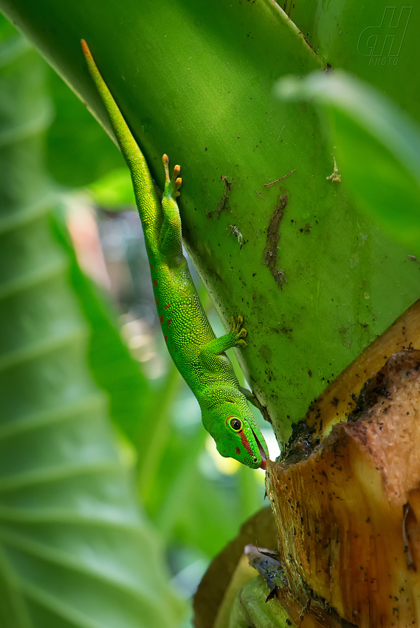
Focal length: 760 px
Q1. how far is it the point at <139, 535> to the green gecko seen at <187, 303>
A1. 15.2 centimetres

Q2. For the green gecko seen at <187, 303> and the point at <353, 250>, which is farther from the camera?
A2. the green gecko seen at <187, 303>

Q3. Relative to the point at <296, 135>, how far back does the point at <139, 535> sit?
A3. 22.3 centimetres

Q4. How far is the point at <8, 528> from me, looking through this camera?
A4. 43.6 centimetres

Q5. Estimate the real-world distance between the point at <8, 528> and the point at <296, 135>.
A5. 31.2 centimetres

